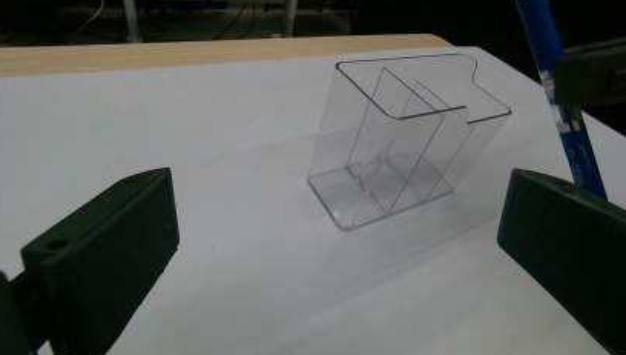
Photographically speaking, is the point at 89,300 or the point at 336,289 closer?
the point at 89,300

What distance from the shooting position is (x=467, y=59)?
0.847ft

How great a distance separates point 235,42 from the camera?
46.2 centimetres

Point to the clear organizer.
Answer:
(405, 139)

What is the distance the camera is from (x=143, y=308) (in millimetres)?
182

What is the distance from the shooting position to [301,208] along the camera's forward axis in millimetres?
253

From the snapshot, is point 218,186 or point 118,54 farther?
point 118,54

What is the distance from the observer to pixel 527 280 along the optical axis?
0.24 m

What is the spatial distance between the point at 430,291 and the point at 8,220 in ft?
0.89

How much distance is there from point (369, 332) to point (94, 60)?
39.2 cm

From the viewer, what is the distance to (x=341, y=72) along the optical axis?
198mm

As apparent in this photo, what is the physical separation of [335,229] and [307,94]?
0.18 meters

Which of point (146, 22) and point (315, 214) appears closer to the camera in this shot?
point (315, 214)

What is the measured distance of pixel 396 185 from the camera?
22.7cm

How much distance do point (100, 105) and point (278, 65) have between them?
0.636ft

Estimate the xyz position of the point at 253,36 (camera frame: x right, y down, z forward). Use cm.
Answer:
(-33.2, -79.4, 187.0)

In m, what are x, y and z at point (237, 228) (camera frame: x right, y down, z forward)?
(-0.052, 0.035, 0.230)

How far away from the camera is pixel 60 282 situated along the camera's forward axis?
57 millimetres
